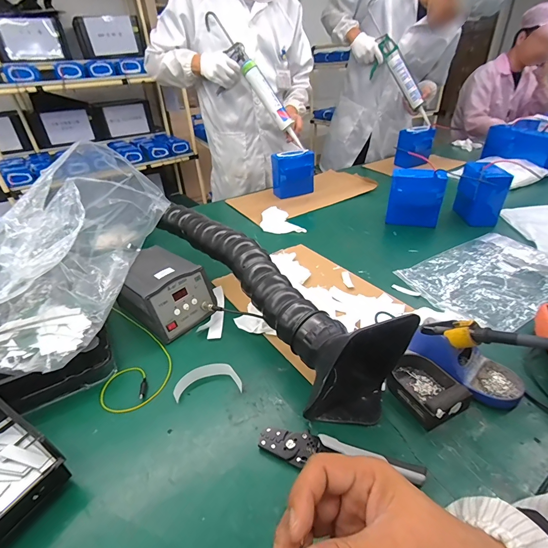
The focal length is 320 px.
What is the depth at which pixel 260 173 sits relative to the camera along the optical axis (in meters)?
1.201

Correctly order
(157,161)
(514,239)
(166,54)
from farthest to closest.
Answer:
(157,161) > (166,54) > (514,239)

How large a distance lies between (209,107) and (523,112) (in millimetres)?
1864

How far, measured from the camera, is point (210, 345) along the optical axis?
56.4 cm

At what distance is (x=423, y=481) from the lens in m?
0.359

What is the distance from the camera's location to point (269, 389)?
48.7cm

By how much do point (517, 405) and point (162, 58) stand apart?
1.286m

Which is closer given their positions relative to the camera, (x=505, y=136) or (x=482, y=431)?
(x=482, y=431)

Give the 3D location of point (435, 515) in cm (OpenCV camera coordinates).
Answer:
(9.8, 14.7, 19.4)

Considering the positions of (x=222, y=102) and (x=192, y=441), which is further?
(x=222, y=102)

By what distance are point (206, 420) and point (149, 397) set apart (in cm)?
10.4

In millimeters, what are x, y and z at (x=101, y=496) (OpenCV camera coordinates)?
(-208, 267, 381)

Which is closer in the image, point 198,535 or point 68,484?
point 198,535

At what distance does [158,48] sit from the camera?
104.5cm

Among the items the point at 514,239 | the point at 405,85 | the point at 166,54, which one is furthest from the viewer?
the point at 405,85

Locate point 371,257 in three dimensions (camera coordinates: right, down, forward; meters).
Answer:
(0.238, -0.039, 0.774)

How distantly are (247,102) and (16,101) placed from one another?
180.5cm

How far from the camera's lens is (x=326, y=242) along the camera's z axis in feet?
2.826

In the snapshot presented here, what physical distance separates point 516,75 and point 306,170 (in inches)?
63.53

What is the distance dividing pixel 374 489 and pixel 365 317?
0.405 metres

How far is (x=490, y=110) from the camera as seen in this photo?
1.750 metres

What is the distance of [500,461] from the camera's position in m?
0.383

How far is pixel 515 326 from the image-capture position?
0.570 meters
